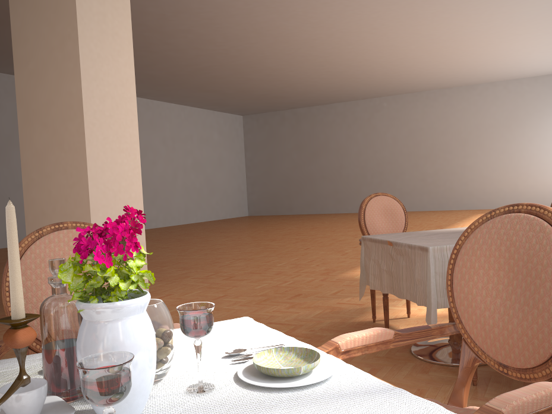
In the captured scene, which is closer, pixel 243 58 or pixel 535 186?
pixel 243 58

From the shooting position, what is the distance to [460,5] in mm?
9092

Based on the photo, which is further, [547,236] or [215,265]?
[215,265]

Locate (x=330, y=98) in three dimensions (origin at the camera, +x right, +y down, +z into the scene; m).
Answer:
(1.86, -3.71, 18.06)

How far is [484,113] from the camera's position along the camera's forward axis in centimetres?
1664

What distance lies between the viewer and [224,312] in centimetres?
439

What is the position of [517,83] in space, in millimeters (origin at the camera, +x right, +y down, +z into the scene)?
(7450, -3807, 16132)

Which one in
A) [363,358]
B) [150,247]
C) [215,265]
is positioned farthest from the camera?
[150,247]

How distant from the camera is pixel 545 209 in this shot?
1187 mm

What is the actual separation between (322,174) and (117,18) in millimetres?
14863

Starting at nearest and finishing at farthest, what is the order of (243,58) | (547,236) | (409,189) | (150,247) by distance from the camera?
1. (547,236)
2. (150,247)
3. (243,58)
4. (409,189)

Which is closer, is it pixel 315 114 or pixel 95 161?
pixel 95 161

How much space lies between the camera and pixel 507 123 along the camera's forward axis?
53.6 ft

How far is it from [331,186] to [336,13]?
10.5m

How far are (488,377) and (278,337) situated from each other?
6.26 ft

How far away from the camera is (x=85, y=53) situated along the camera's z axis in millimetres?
4660

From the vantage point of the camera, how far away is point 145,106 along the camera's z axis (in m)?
16.3

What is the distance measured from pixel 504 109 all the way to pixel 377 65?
217 inches

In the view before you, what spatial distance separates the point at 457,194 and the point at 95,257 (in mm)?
17621

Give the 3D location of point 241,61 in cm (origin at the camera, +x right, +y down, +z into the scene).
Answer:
(-80, -337, 1224)

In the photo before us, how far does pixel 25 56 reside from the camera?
16.2ft

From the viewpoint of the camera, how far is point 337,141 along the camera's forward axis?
1915cm

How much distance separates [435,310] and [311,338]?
3.80 ft
